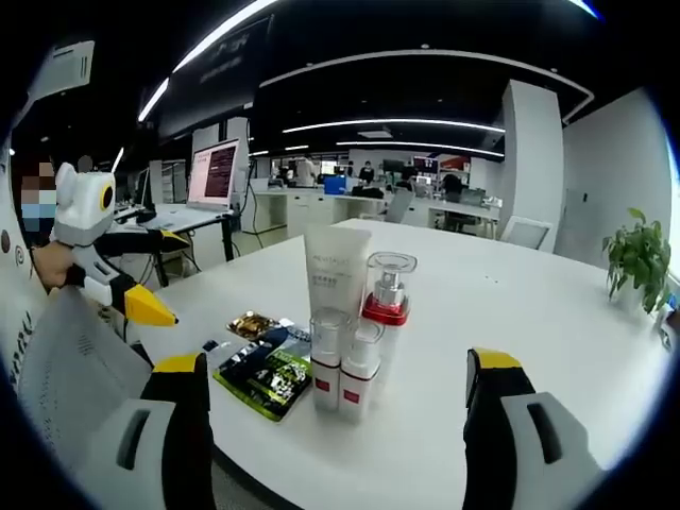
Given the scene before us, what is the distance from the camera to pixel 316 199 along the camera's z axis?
2.889 metres

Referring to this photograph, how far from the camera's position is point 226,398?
200mm

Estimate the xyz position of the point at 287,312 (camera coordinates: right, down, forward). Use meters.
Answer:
(-0.088, 0.102, 0.384)

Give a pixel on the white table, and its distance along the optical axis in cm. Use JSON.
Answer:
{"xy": [509, 308], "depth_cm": 37.3}

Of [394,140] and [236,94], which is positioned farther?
[394,140]

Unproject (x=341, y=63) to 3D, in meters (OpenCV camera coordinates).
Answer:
(0.068, -2.699, 2.299)

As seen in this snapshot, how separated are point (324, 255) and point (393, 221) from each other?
80.68 inches

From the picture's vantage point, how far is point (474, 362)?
7.9 centimetres

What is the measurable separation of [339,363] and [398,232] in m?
0.912

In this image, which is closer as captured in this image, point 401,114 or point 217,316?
point 217,316

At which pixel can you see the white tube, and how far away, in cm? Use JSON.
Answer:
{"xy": [336, 278], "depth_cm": 18.5}

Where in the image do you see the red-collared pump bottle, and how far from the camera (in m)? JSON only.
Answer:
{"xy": [385, 308], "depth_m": 0.172}

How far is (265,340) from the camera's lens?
30.5 cm

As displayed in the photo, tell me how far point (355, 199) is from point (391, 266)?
258.9 centimetres

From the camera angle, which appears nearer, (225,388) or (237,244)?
(225,388)

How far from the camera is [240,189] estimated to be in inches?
142.53

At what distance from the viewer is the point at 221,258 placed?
2258 millimetres

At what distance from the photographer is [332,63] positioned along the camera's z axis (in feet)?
7.353

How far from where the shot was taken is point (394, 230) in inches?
41.31

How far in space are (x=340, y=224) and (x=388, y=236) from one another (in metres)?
0.294
